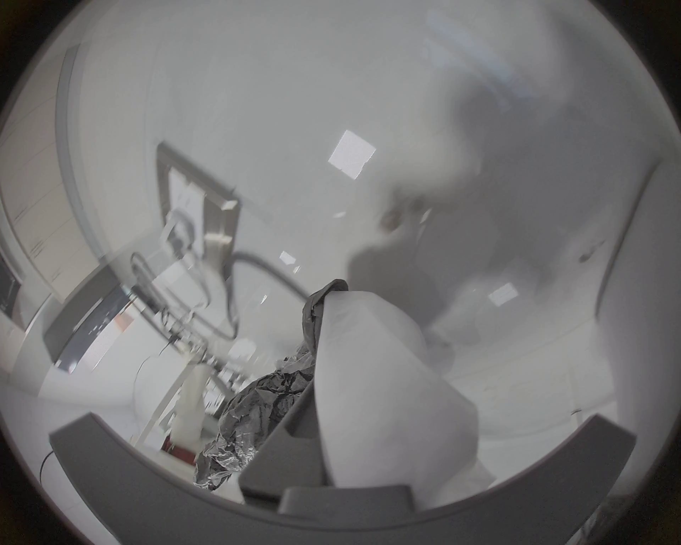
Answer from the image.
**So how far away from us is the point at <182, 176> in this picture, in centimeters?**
12.6 centimeters

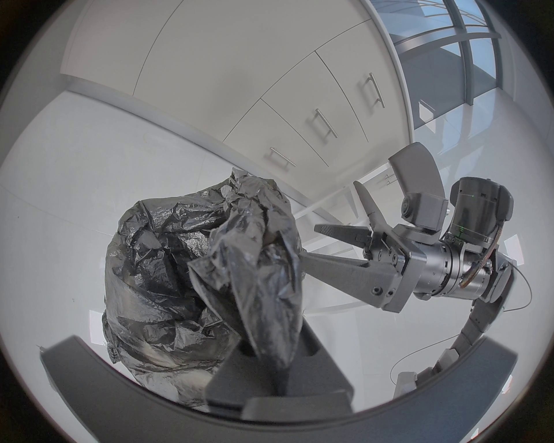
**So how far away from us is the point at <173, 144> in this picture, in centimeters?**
47.2 centimeters

